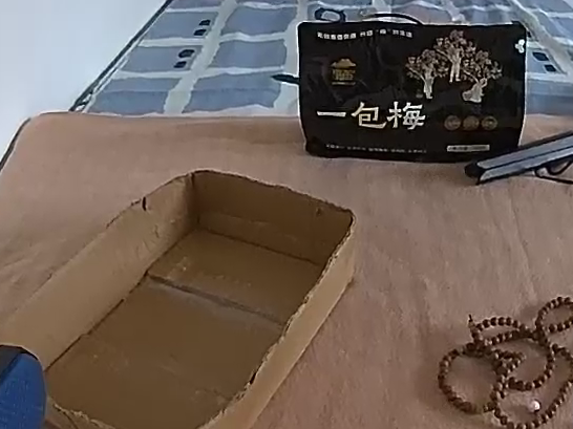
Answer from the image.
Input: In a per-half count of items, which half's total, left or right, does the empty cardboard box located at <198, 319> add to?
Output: Left
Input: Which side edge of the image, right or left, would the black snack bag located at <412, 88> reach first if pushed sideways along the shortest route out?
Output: Right
